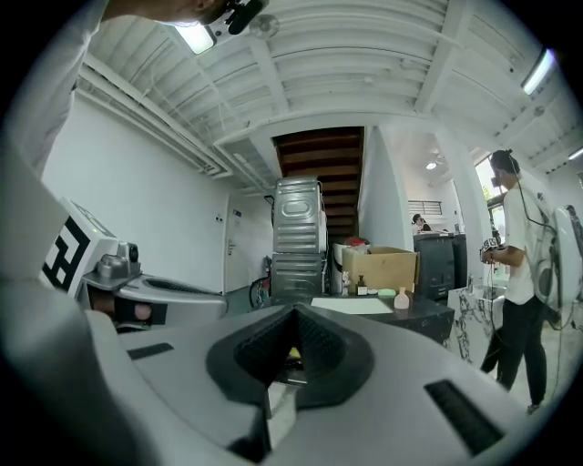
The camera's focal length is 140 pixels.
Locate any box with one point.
(382, 268)
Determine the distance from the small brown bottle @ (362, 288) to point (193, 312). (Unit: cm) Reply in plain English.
It's about 99 centimetres.
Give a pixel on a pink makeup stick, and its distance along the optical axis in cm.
I can't answer that: there isn't a pink makeup stick in the photo.
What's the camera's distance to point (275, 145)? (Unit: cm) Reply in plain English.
176 centimetres or so.
